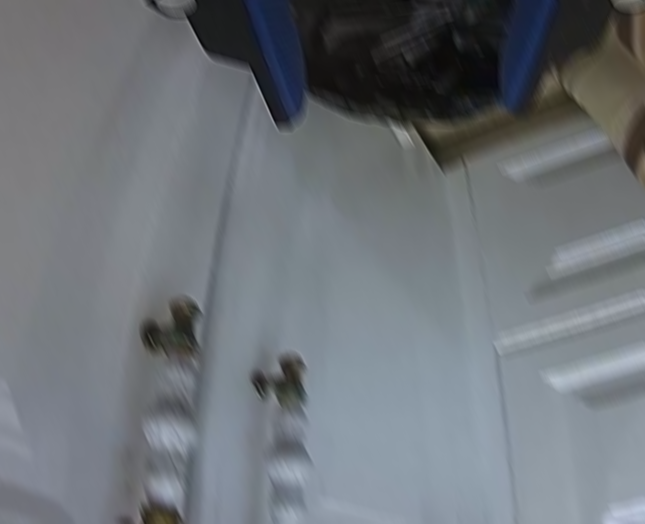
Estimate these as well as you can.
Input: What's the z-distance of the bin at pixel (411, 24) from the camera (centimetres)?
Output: 42.3
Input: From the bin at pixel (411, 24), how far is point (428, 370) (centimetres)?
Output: 31.5
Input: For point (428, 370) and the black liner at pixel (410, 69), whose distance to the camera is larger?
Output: point (428, 370)
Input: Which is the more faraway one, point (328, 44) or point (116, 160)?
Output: point (328, 44)
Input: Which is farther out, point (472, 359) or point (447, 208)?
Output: point (447, 208)
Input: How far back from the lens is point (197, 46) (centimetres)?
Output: 35.4
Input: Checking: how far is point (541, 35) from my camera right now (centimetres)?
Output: 8.4
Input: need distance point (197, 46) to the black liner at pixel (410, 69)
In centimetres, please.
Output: 17.9
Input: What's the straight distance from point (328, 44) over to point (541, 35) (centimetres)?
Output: 35.5
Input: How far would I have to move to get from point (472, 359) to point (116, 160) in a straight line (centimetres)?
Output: 48.7
